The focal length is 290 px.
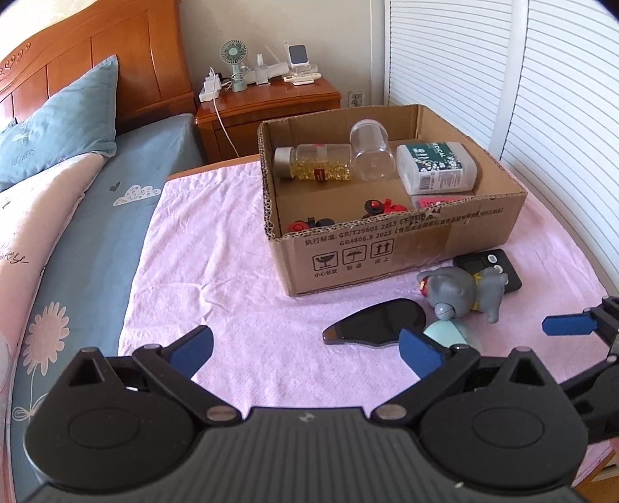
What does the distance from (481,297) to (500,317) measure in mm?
50

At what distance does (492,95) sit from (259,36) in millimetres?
910

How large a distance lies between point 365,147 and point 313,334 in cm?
21.8

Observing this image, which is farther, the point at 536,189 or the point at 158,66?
the point at 158,66

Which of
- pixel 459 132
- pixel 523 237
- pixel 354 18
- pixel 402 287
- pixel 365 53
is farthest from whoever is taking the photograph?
pixel 365 53

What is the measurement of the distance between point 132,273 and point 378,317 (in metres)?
0.40

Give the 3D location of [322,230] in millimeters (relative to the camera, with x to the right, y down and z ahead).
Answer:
(12, -21, 206)

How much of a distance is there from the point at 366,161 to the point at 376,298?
16.3 centimetres

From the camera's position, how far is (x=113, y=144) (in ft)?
2.34

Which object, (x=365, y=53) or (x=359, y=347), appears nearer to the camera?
(x=359, y=347)

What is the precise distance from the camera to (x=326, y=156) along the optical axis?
322 millimetres

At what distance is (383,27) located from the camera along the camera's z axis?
92.6cm

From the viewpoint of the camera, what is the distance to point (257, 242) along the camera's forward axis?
31.3 centimetres

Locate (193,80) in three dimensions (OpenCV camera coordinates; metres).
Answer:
(-0.463, -0.738, 0.955)

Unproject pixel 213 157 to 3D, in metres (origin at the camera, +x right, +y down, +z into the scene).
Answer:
(-0.314, -0.346, 0.898)

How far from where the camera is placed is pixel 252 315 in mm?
248

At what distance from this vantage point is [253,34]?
89.8cm

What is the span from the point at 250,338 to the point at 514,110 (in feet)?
2.32

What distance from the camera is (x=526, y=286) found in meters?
0.24

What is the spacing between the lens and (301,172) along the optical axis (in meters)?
0.34

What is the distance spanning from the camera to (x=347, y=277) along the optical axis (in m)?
0.25

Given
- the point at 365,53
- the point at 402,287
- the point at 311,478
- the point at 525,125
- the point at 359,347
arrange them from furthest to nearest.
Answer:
1. the point at 365,53
2. the point at 525,125
3. the point at 402,287
4. the point at 359,347
5. the point at 311,478

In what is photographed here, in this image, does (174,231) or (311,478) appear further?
(174,231)
